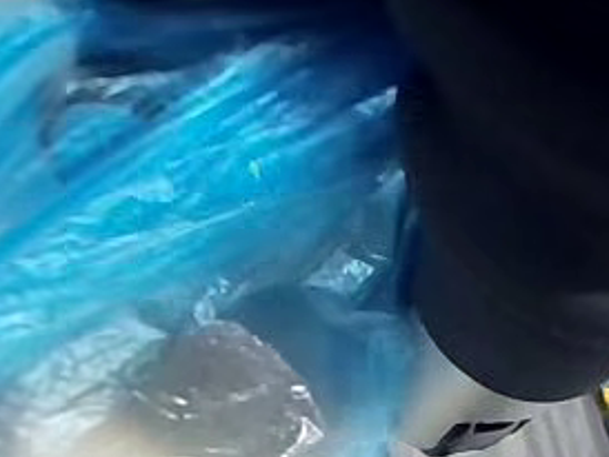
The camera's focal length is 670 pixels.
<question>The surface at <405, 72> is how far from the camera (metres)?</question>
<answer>0.081 m</answer>
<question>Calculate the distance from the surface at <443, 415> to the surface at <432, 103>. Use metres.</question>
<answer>0.063 m</answer>
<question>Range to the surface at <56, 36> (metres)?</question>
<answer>0.099 m</answer>
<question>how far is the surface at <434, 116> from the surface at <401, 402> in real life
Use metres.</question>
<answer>0.057 m</answer>
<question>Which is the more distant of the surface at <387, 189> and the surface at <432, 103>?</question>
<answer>The surface at <387, 189></answer>
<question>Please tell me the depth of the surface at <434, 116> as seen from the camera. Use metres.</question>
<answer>0.070 m</answer>
